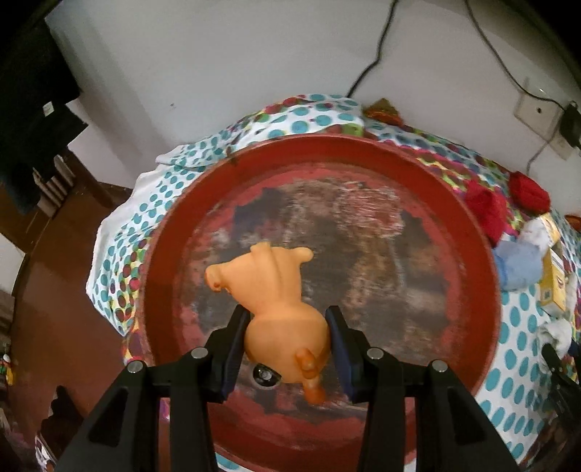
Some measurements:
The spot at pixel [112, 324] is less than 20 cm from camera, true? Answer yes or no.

no

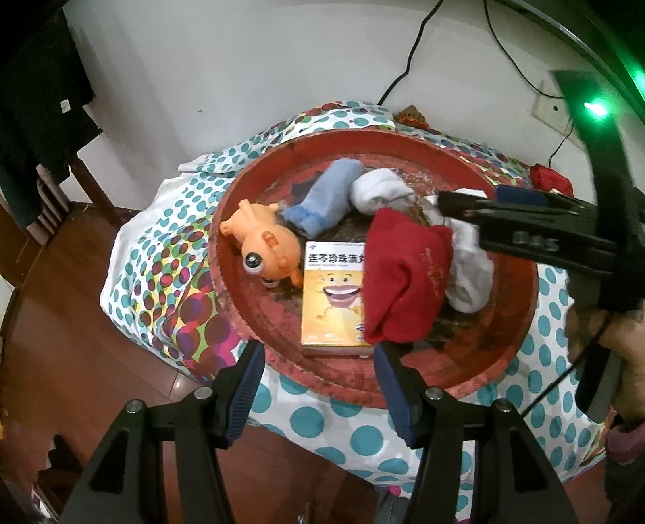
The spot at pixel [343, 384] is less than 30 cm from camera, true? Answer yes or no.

yes

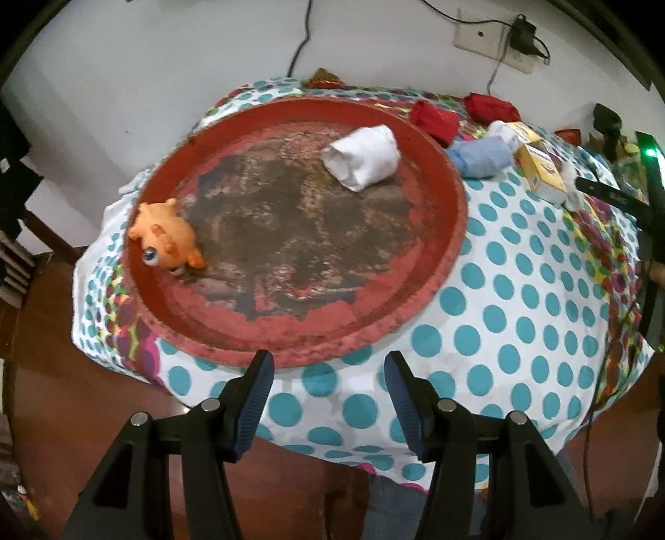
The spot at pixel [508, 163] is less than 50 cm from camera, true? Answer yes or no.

yes

